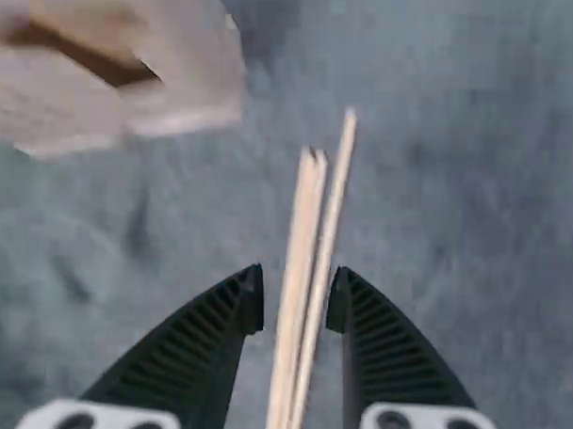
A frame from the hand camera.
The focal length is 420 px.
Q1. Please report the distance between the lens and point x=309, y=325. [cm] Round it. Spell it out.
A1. Twenty-three centimetres

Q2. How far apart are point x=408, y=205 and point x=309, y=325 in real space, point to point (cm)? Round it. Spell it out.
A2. Nine centimetres

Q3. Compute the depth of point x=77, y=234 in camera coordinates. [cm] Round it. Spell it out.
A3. Twenty-six centimetres

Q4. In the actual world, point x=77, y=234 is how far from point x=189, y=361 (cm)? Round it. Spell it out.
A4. Twenty centimetres

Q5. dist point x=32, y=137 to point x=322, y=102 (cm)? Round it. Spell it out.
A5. Seventeen centimetres

